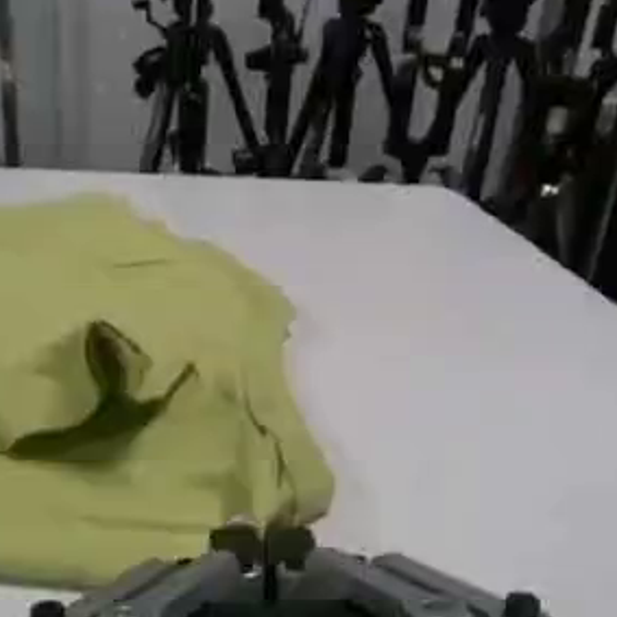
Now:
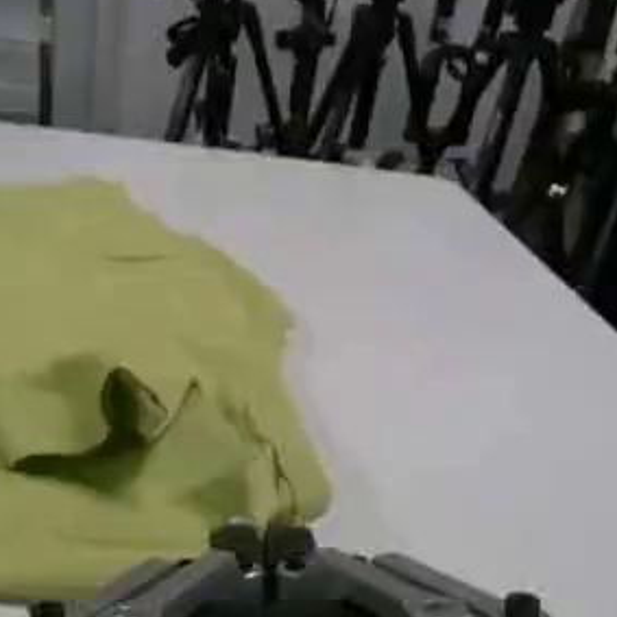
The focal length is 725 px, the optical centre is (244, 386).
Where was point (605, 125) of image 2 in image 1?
[588, 122]
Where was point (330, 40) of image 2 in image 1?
[301, 57]
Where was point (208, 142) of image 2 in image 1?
[186, 171]
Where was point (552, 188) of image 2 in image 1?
[544, 188]
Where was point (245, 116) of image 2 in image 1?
[220, 143]
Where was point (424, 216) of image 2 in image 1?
[424, 229]
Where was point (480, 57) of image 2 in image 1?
[456, 63]
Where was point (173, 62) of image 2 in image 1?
[142, 92]
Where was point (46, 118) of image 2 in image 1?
[15, 162]
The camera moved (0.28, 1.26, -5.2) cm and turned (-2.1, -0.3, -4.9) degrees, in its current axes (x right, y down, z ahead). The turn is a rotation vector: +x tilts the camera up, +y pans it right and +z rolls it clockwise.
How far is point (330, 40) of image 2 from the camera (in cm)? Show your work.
Match in image 1: (301, 57)
Lens distortion: small
With the camera's turn undone = (301, 57) rotated by (2.1, 0.3, 4.9) degrees = (335, 31)
Disparity in y = 31 - 40 = -9 px, too small to triangulate
Depth ~ 116.2 cm
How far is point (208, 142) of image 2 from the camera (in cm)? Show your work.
Match in image 1: (186, 171)
Lens distortion: small
With the camera's turn undone = (186, 171) rotated by (2.1, 0.3, 4.9) degrees = (209, 138)
Disparity in y = 138 - 142 = -4 px, too small to triangulate
Depth ~ 116.6 cm
